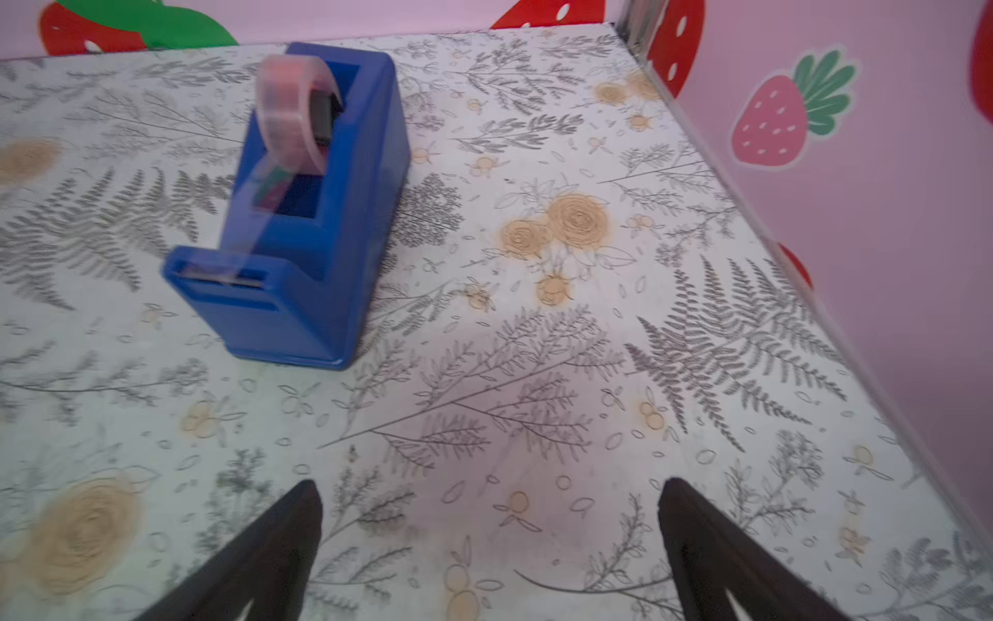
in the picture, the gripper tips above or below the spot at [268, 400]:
below
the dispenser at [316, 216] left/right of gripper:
left
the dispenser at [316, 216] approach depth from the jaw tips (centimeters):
9.4
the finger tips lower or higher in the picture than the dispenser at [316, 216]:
lower
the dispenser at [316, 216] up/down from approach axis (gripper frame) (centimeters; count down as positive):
-5.1
